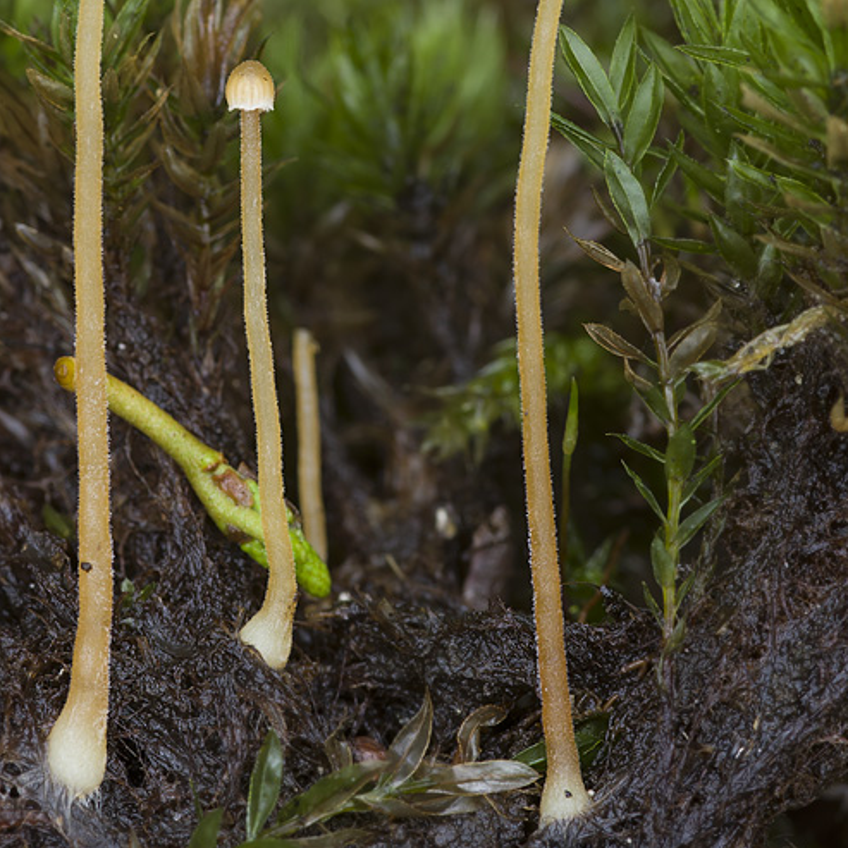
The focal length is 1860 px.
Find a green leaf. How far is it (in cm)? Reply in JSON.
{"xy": [264, 785], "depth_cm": 10.4}
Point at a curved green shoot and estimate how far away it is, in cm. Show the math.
Location: (208, 479)
Edges: (61, 358), (329, 589)
Span in the image = sqrt((329 - 61)**2 + (589 - 358)**2) = 354 px
True span ~ 2.2 cm
Distance from the camera = focal length * true span / span in the image = 1860 * 2.2 / 354 = 11.6 cm
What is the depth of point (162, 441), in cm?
11.6
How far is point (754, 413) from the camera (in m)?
0.11
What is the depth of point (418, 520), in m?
0.13
